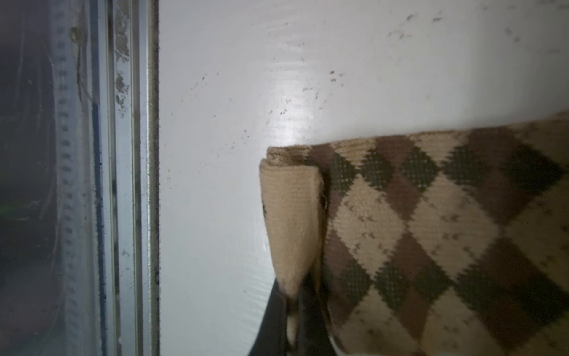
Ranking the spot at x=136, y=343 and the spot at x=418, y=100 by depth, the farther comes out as the spot at x=136, y=343.
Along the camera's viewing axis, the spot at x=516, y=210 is 67 mm out.
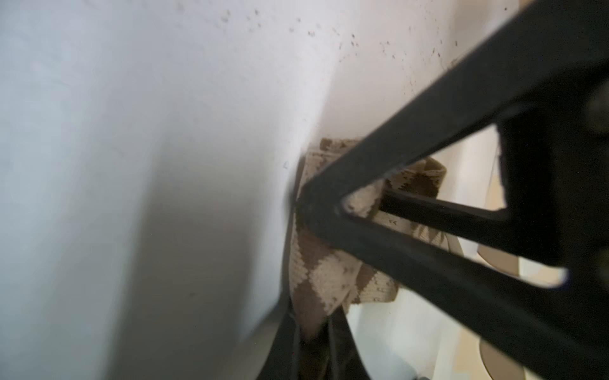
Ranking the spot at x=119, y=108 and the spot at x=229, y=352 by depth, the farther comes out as the spot at x=229, y=352.
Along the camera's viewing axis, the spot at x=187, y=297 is 69 mm out.
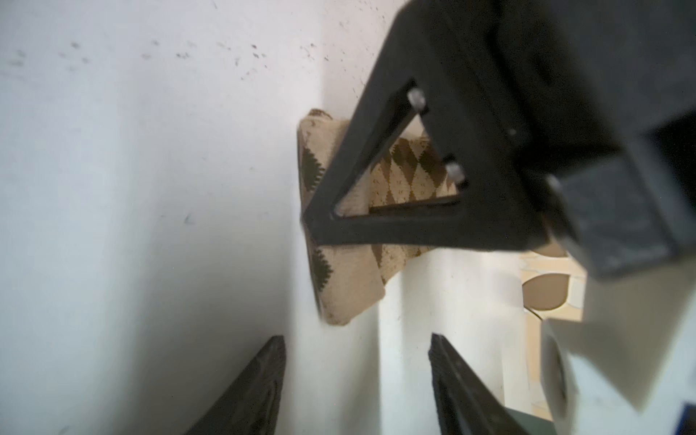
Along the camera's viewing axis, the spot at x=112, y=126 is 67 mm out.
